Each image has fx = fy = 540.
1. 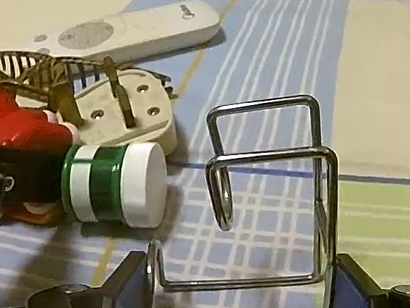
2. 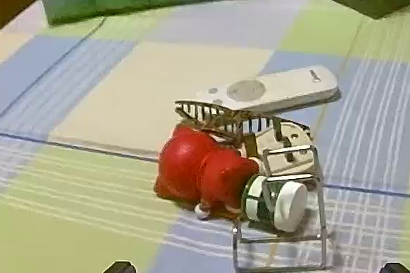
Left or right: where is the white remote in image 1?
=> left
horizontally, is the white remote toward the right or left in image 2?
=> right
